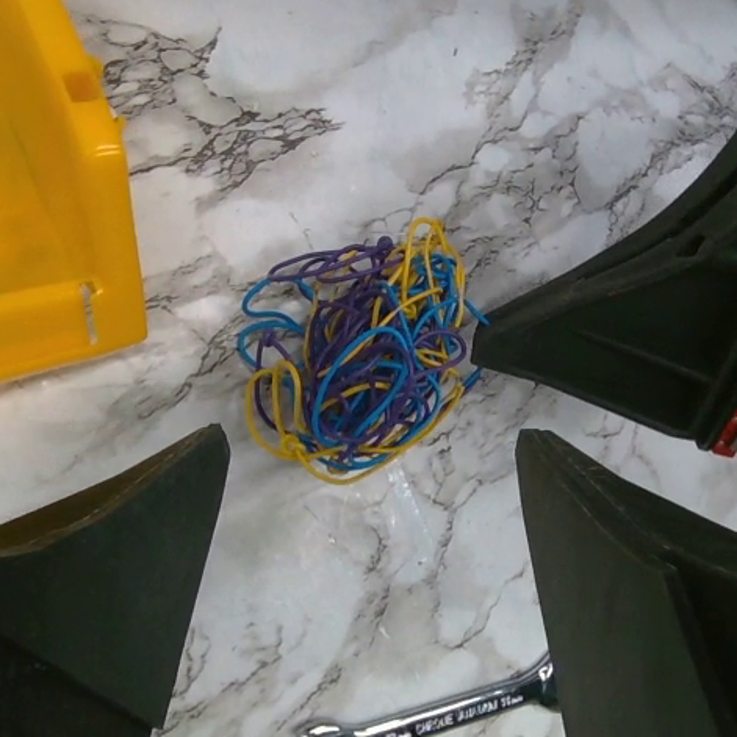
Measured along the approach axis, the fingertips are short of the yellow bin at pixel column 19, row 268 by 7 centimetres.
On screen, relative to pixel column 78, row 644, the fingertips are higher.
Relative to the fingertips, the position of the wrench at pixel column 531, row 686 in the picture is lower.
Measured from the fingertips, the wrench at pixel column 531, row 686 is 20 centimetres away.
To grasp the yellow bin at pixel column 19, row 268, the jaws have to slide left.
